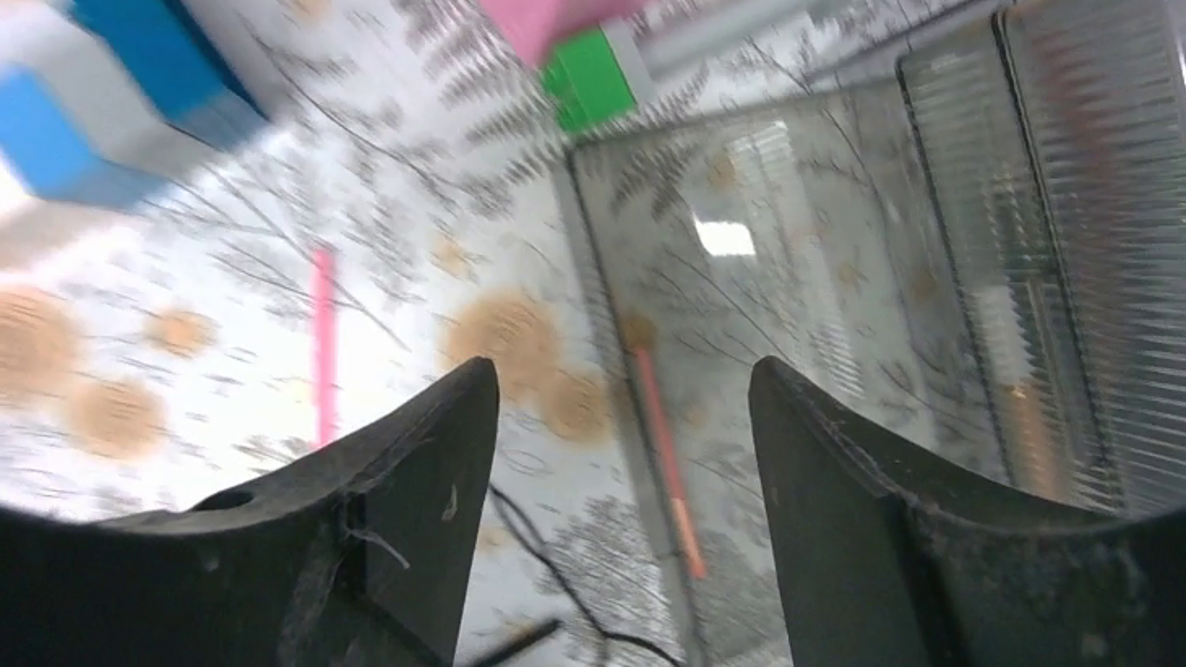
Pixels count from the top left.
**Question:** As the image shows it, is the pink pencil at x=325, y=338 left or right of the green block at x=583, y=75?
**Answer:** Left

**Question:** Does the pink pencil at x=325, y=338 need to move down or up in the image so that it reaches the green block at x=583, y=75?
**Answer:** Up

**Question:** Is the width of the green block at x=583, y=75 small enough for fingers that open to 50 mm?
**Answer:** Yes

